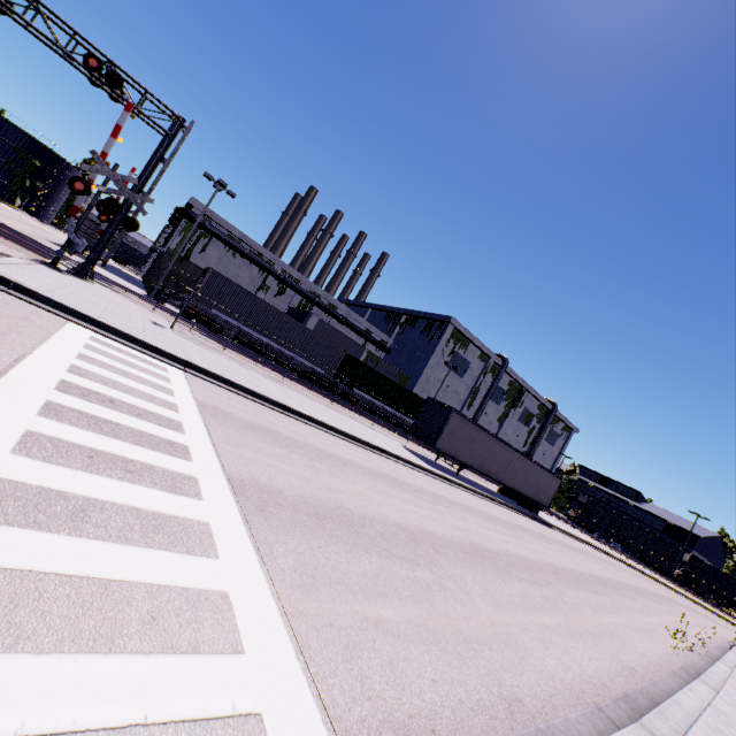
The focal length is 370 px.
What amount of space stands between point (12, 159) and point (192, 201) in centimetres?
5217

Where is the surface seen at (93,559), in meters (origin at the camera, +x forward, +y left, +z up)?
(2.78, 2.07, -1.45)

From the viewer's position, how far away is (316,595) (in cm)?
385

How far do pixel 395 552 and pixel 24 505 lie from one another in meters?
4.98

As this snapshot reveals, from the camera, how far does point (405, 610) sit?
4543 millimetres

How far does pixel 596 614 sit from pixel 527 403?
55068 millimetres

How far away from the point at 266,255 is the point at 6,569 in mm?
44015

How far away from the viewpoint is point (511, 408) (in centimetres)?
5825

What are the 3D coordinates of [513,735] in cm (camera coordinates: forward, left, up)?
(330, -130, -330)

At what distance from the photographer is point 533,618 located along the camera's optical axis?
677cm

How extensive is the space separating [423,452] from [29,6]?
32.6m

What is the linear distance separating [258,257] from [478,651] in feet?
142

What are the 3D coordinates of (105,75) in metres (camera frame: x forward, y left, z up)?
(15.30, 10.92, 12.17)

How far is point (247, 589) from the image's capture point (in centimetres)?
338

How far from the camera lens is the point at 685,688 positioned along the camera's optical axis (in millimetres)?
6656

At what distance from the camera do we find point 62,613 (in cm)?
227

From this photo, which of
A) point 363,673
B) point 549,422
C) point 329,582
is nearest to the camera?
point 363,673

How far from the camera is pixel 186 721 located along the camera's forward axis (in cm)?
207

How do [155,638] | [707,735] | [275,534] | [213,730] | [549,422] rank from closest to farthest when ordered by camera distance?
[213,730], [155,638], [275,534], [707,735], [549,422]

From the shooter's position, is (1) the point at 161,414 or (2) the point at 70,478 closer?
(2) the point at 70,478

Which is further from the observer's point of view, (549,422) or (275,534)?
(549,422)

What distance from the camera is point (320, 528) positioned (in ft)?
18.0

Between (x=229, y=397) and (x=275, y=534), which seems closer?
(x=275, y=534)
